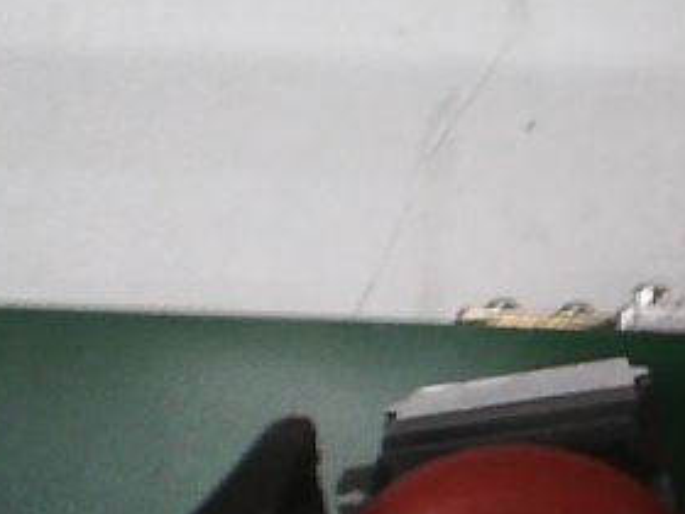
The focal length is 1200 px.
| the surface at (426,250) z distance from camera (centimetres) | 31.5 |
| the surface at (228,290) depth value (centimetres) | 32.5 |
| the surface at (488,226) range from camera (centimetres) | 31.2 |
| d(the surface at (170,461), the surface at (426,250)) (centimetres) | 9.4 |
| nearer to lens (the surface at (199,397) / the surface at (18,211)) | surface at (199,397) |
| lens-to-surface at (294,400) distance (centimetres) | 24.8 |
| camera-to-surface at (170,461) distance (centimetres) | 25.2 |
